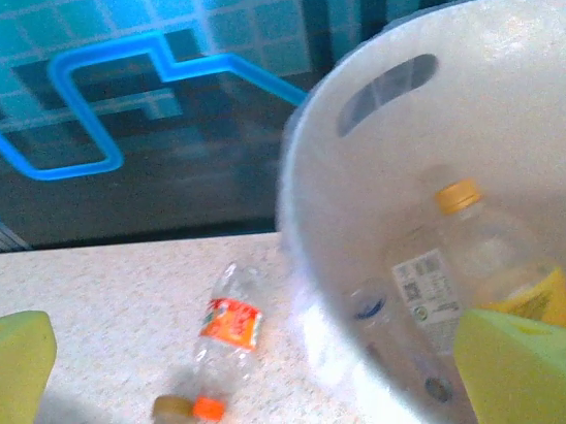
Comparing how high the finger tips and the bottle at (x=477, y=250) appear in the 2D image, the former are lower.
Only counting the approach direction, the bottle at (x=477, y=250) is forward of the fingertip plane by 20.4 centimeters.
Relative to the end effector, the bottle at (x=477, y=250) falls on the right.
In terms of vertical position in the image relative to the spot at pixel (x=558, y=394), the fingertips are further up.
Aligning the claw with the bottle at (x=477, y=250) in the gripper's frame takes 18.8 centimeters to the right and 12.6 centimeters down.
